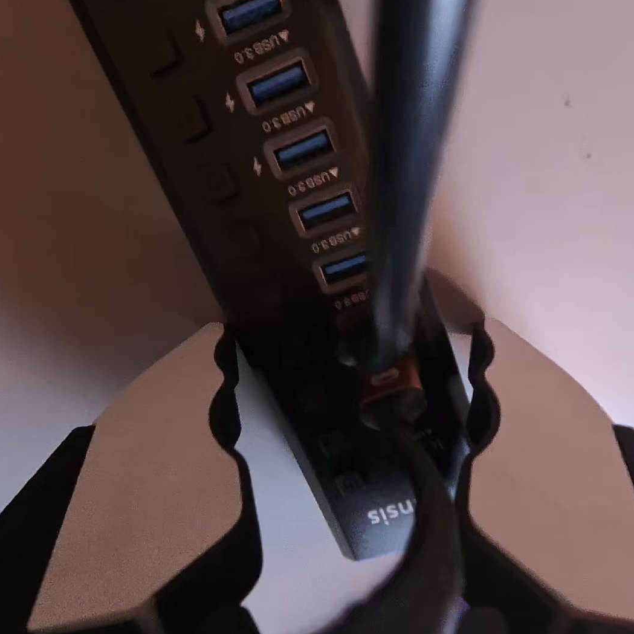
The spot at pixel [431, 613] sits 5.1 centimeters from the camera.
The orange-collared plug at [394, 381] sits 11.7 centimeters from the camera.
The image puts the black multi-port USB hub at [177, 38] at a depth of 10.7 centimeters.
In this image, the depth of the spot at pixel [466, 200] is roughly 13.2 centimeters.
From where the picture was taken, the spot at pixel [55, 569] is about 6.6 centimeters away.
